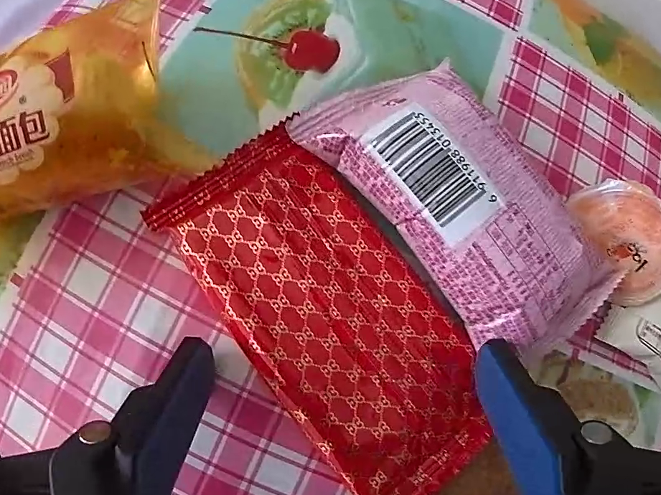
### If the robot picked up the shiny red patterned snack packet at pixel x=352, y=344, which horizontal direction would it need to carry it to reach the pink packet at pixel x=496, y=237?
Right.

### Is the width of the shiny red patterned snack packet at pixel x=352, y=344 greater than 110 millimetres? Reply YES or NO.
NO.

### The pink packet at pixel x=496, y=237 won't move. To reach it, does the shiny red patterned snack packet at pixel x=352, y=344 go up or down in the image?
Up.

